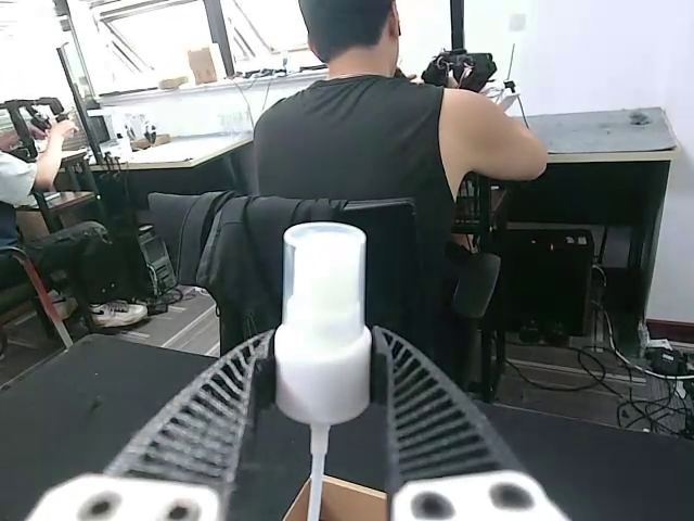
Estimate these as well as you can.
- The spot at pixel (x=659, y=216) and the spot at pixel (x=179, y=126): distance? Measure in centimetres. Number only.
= 174
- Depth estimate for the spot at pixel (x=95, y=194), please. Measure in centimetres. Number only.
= 184
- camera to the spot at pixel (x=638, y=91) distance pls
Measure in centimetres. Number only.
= 127
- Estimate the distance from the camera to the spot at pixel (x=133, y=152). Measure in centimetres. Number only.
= 191
